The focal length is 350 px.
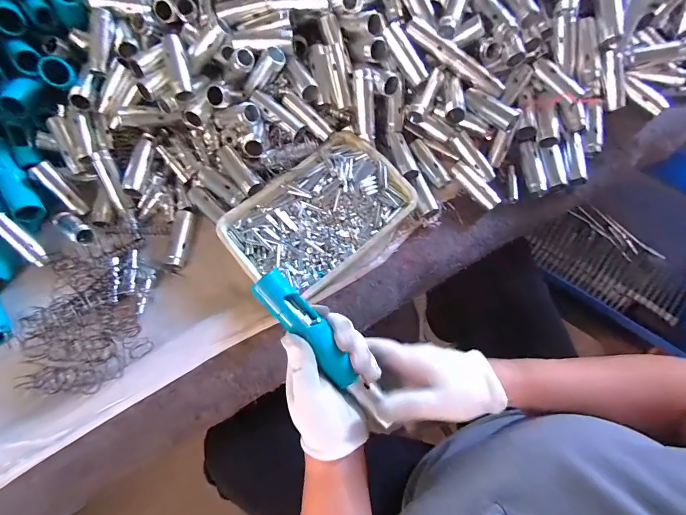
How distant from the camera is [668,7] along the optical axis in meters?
0.441

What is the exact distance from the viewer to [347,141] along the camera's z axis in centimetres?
43.1

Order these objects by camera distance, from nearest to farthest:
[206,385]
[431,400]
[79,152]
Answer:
[431,400] → [206,385] → [79,152]

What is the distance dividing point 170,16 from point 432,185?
0.382 m

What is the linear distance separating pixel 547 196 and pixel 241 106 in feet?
1.241

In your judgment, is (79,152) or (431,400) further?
(79,152)

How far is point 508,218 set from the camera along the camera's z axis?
1.406ft

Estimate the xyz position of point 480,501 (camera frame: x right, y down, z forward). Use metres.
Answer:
(0.106, 0.188, 0.268)

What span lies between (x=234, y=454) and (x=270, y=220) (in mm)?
363

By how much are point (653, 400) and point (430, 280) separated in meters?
0.225

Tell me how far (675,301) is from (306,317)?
76.1 centimetres

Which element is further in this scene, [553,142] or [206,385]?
[553,142]

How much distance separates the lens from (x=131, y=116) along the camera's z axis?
1.328 feet

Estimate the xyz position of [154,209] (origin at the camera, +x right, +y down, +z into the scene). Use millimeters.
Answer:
(-238, -61, 439)

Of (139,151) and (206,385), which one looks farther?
(139,151)

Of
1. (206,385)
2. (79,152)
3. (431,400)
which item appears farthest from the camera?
(79,152)

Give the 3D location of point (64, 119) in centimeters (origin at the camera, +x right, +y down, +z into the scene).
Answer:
(-33.8, -16.7, 42.3)

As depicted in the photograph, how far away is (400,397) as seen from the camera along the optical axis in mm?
296

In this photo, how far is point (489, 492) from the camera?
270 mm

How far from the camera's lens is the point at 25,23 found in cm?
42.9

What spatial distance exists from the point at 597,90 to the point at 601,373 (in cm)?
34.3

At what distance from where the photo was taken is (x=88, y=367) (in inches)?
14.28

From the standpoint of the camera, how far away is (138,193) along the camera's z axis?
0.410 meters
